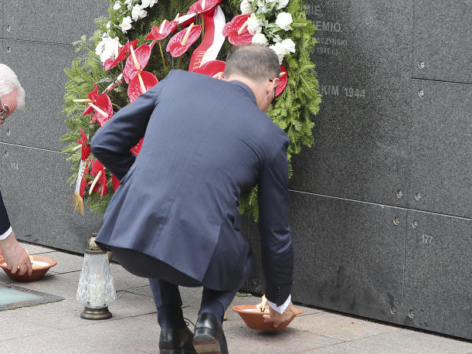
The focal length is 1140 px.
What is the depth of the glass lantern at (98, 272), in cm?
505.1
